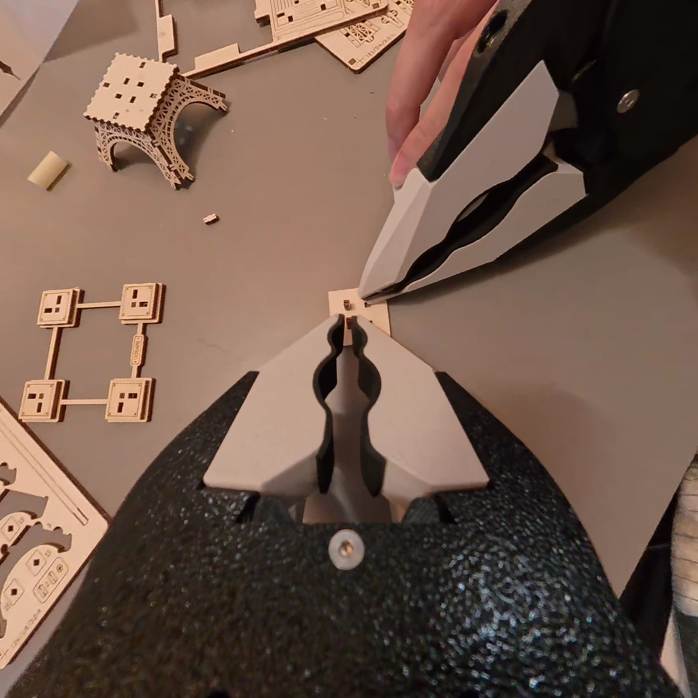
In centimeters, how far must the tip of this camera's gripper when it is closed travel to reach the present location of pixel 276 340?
4.5

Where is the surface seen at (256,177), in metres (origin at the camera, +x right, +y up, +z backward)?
(-0.060, 0.111, -0.189)

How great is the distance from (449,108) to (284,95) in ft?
0.486

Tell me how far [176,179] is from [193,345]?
0.109m

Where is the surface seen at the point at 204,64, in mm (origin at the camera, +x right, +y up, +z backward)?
(-102, 200, -206)

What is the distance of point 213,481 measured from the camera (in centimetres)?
6.4

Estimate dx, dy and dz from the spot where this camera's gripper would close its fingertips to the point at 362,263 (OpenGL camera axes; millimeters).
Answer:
(8, 35, -16)

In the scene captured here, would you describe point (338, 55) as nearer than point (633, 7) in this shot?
No

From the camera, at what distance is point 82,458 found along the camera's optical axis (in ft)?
0.560

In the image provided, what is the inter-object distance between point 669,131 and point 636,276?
0.218 ft

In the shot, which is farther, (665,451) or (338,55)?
(338,55)

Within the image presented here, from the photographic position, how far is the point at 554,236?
0.511 feet

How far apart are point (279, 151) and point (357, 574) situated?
0.223m

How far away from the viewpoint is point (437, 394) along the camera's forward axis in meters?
0.088

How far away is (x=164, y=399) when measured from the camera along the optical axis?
17.0 centimetres

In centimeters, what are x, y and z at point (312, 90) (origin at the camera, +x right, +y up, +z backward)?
(-2.4, 17.2, -19.4)

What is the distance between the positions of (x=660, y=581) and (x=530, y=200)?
0.217 metres

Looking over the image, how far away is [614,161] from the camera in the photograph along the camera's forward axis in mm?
112

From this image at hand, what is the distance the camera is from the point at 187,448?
72 millimetres

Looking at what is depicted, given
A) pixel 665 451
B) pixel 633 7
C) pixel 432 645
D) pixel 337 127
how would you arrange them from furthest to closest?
pixel 337 127
pixel 665 451
pixel 633 7
pixel 432 645

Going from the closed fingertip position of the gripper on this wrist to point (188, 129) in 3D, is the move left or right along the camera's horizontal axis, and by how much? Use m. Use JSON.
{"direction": "left", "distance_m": 0.112}

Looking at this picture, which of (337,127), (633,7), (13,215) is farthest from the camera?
(13,215)

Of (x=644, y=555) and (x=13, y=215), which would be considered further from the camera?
(x=13, y=215)

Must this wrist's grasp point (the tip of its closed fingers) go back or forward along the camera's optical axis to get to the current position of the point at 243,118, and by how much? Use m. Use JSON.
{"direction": "forward", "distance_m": 0.046}

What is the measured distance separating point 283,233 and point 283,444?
144mm

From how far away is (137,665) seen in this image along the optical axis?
1.52 inches

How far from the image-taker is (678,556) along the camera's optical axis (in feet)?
0.509
